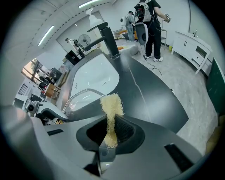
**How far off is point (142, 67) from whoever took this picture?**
0.171 meters

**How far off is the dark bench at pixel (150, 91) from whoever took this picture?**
0.123 meters

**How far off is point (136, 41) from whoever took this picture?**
2.030 meters

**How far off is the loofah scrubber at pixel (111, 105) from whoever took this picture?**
0.094 meters

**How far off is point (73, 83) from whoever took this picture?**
0.347 meters

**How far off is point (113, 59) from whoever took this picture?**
0.267 meters

